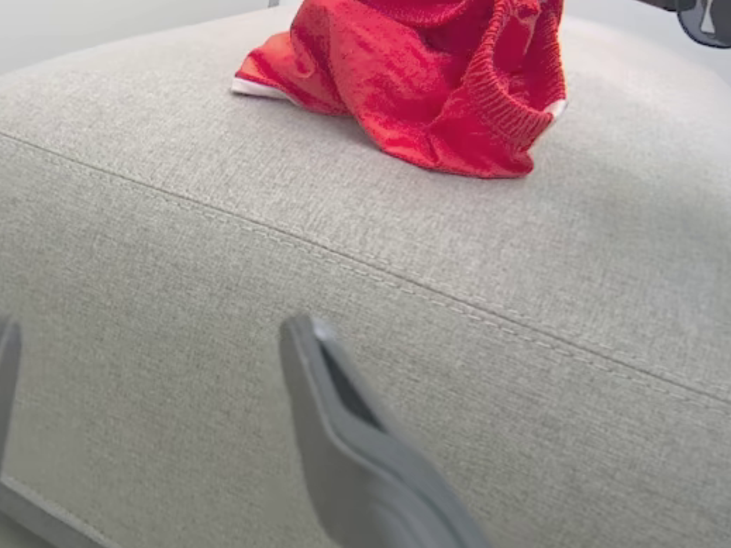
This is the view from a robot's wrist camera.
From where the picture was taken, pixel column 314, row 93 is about 14.7 inches away.
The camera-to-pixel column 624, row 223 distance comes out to 13.8 inches.
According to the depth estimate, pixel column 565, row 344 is 11.7 inches from the camera.
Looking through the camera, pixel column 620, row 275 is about 12.6 inches away.
